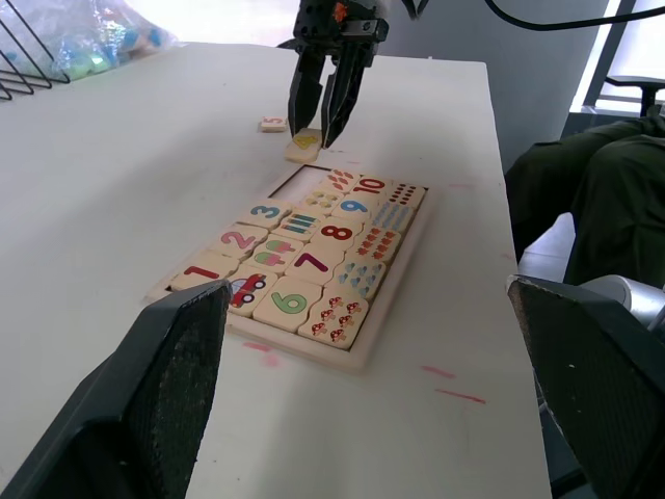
In this image, the depth of the table near (x=125, y=177) is roughly 34.8 centimetres.
Seen from the camera, pixel (x=591, y=411) lies at a depth of 7.1 centimetres.
Between pixel (x=288, y=395) and pixel (x=358, y=263), the one that comes first in depth is pixel (x=288, y=395).
Pixel (x=350, y=434) appears at a camera distance of 16.9 centimetres.
Between pixel (x=313, y=20) and pixel (x=58, y=241), the greater distance from the camera belongs to pixel (x=313, y=20).
